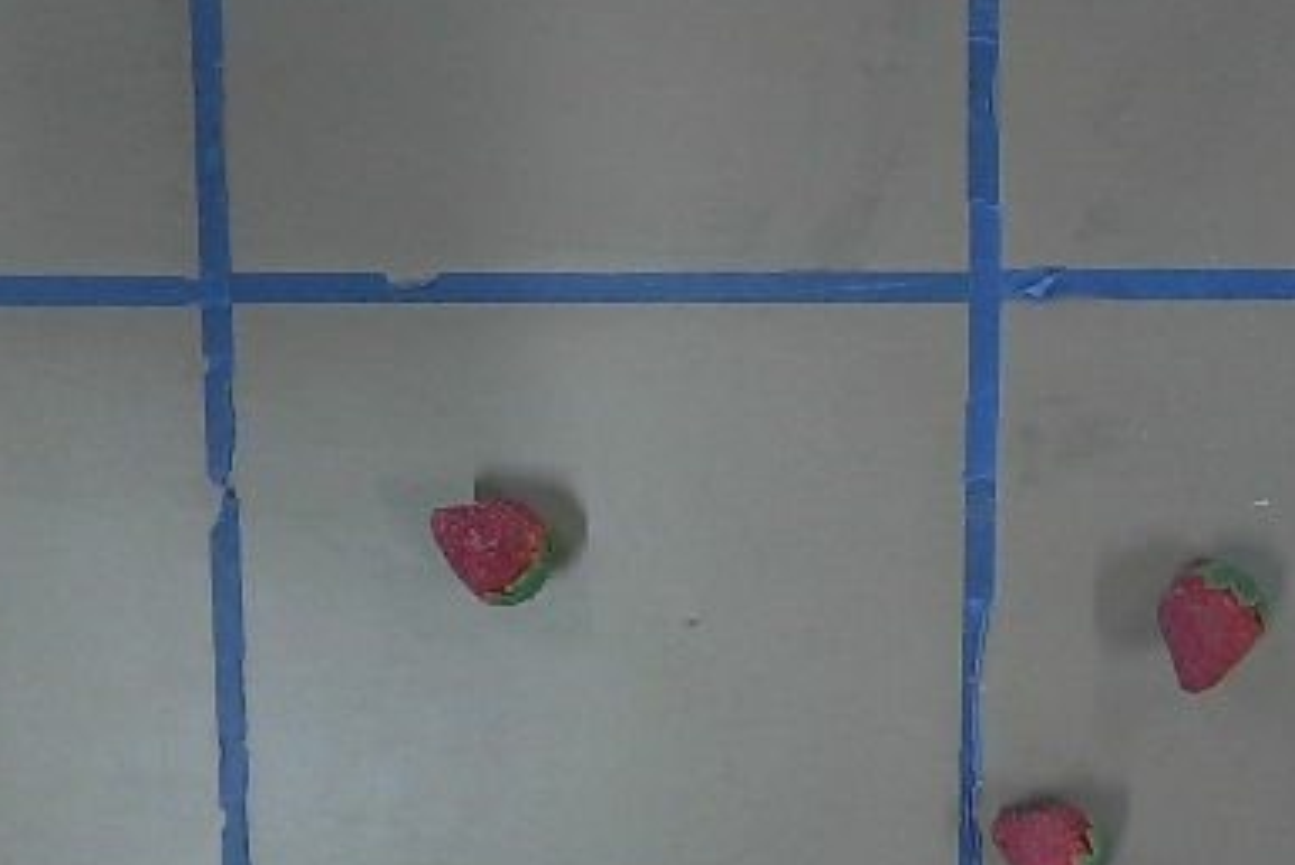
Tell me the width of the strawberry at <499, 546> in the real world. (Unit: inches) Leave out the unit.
1.3
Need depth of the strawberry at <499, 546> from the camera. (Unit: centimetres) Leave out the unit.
47.8
